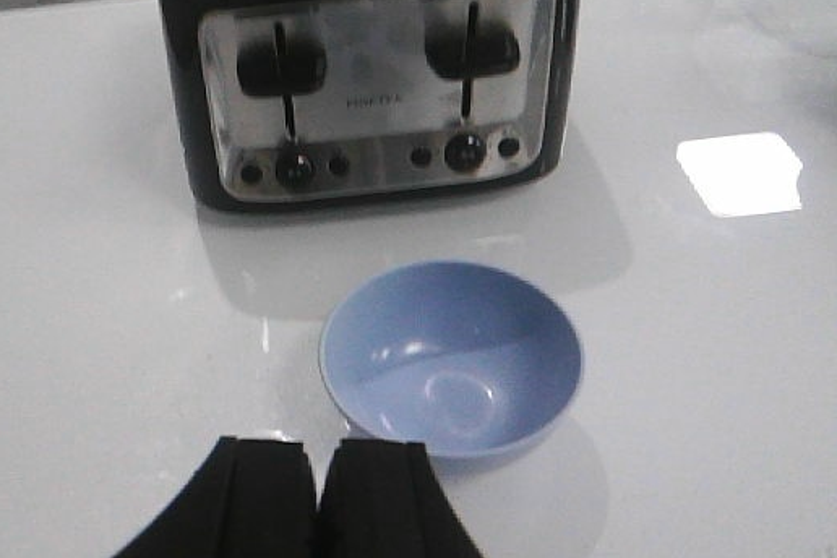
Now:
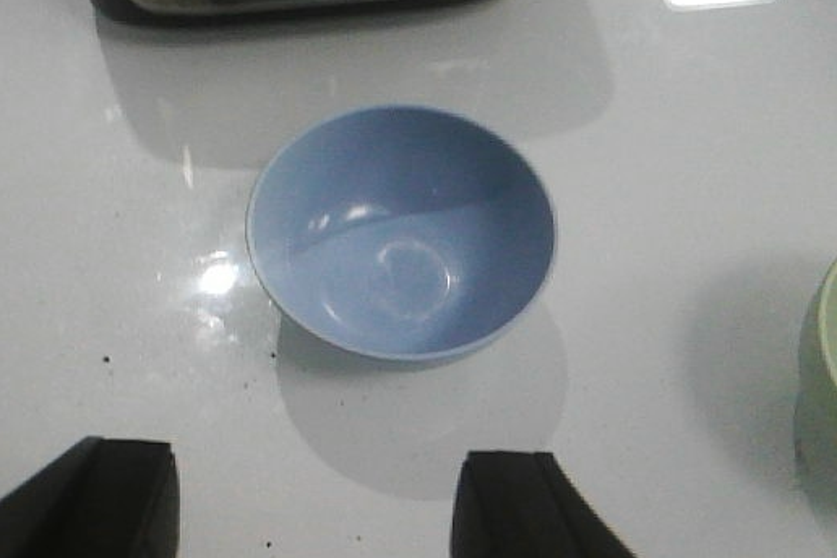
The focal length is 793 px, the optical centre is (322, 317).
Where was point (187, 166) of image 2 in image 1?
[268, 319]
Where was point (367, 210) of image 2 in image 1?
[420, 347]
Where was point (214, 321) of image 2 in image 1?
hidden
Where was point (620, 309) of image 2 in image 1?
[651, 431]
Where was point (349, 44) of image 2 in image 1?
[403, 223]
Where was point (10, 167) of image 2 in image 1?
[123, 322]
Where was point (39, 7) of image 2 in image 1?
[152, 203]
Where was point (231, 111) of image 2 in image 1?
[304, 275]
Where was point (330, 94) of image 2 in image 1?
[387, 261]
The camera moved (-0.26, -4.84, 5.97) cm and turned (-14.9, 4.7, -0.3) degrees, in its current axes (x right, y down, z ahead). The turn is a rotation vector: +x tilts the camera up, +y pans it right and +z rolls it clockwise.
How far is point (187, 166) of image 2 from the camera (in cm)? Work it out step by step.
In image 1: (268, 319)
Lens distortion: small
Corrected for the turn = (268, 319) rotated by (14.9, -4.7, 0.3) degrees = (199, 107)
Shift in y = 107 − 166 = -59 px
Pixels from centre = 107 − 317 = -210 px
Depth = (focal length × move down − pixels from centre × move ahead) ÷ shift = (793 × (-4.84) − (-210) × 5.97) ÷ (-59) = (-3838.12 − (-1253.7)) ÷ (-59) = -2584.42 ÷ (-59) = 43.8 cm
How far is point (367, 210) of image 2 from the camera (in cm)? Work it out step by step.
In image 1: (420, 347)
Lens distortion: small
Corrected for the turn = (420, 347) rotated by (14.9, -4.7, 0.3) degrees = (356, 139)
Shift in y = 139 − 210 = -71 px
Pixels from centre = 139 − 317 = -178 px
Depth = (focal length × move down − pixels from centre × move ahead) ÷ shift = (793 × (-4.84) − (-178) × 5.97) ÷ (-71) = (-3838.12 − (-1062.66)) ÷ (-71) = -2775.46 ÷ (-71) = 39.1 cm
